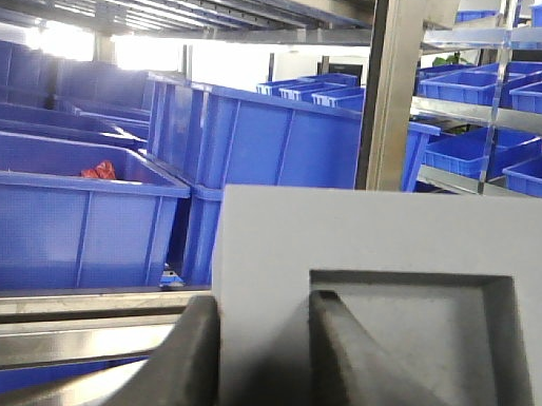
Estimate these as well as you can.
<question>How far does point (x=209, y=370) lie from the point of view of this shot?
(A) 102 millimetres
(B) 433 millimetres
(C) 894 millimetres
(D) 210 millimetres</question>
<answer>A</answer>
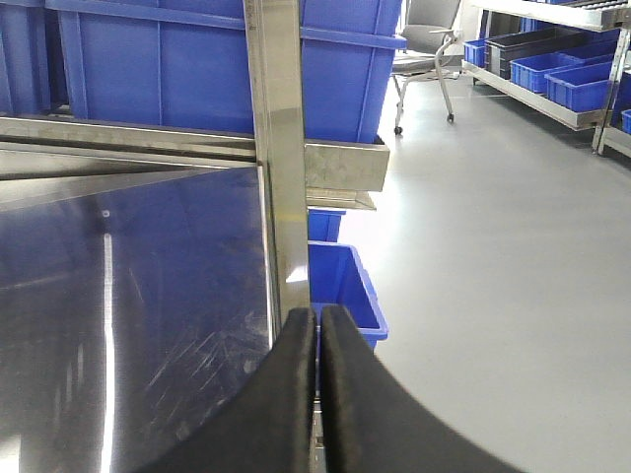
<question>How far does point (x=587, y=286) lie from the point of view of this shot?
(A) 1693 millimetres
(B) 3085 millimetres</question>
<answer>A</answer>
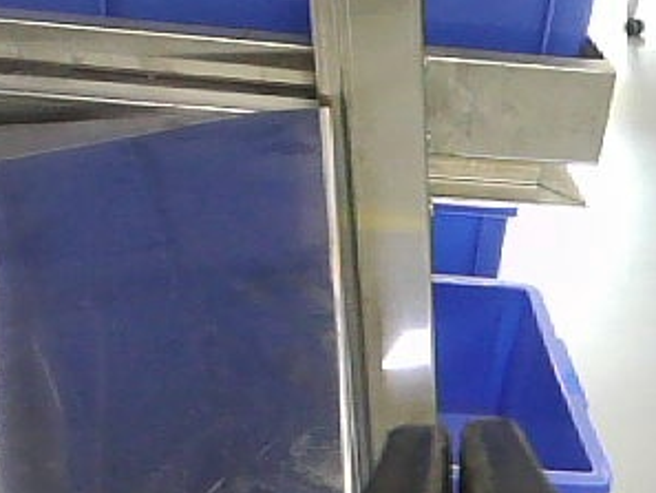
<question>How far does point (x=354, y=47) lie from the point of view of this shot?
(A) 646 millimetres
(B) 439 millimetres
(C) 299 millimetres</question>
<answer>A</answer>
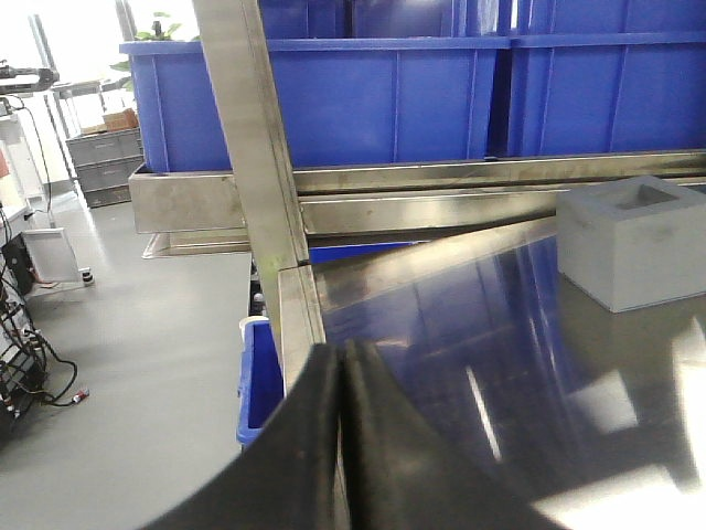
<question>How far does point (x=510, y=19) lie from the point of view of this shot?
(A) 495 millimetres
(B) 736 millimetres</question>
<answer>B</answer>
